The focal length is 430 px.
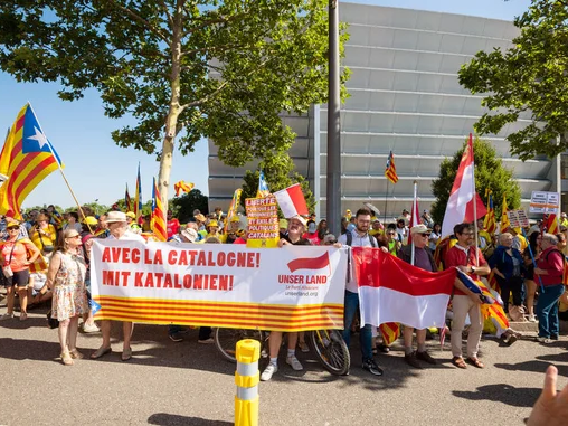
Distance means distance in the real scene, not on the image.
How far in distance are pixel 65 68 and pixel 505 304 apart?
38.7 feet

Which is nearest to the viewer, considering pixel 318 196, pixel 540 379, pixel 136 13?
pixel 540 379

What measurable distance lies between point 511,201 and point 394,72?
1502 centimetres

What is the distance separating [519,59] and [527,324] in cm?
744

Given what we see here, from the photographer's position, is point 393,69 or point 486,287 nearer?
point 486,287

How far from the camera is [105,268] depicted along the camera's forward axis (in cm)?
624

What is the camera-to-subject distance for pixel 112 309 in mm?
6187

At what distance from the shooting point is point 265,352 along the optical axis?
633cm

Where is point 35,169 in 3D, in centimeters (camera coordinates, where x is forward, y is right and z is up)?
(674, -387, 68)

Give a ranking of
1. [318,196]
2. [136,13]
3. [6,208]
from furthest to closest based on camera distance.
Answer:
[318,196]
[136,13]
[6,208]

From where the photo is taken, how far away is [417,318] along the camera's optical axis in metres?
6.05

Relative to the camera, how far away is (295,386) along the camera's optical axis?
522cm

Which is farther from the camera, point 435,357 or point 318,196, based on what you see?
point 318,196

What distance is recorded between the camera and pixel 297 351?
21.8ft

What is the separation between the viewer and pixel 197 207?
5117 cm

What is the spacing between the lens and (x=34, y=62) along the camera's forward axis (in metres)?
10.3

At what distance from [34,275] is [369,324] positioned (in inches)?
268

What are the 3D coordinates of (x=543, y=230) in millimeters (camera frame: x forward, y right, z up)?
(11454, 7048, -485)

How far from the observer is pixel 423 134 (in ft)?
127

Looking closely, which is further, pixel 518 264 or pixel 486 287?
pixel 518 264

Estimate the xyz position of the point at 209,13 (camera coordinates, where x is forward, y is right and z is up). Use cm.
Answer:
(1227, -212, 568)

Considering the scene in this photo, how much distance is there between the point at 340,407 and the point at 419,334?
2.19 metres

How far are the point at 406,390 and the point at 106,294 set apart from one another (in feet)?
14.0
